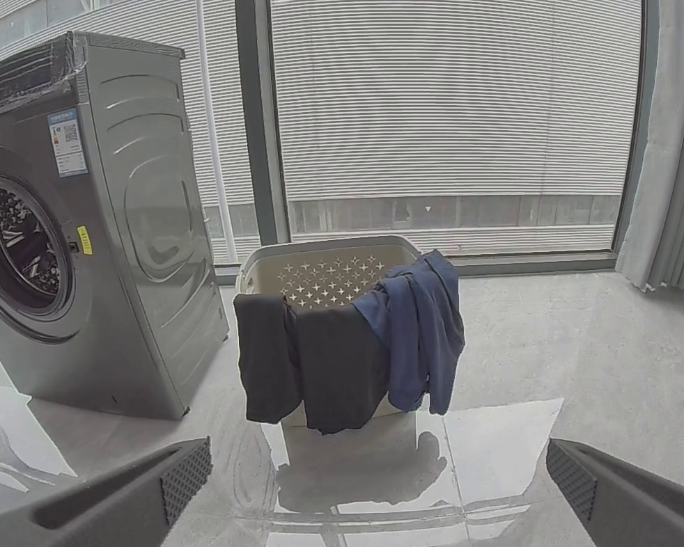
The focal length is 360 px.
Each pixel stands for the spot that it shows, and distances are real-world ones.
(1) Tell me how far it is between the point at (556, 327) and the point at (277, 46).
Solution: about 131.9 centimeters
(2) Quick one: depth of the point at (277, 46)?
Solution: about 110.4 centimeters
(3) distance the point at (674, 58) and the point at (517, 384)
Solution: about 118.7 centimeters
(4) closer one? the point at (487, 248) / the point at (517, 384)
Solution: the point at (517, 384)
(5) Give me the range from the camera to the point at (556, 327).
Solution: about 102.8 centimeters
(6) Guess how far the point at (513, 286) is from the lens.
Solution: about 127.8 centimeters
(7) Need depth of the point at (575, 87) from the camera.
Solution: about 109.6 centimeters
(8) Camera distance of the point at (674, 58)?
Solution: about 78.1 centimeters
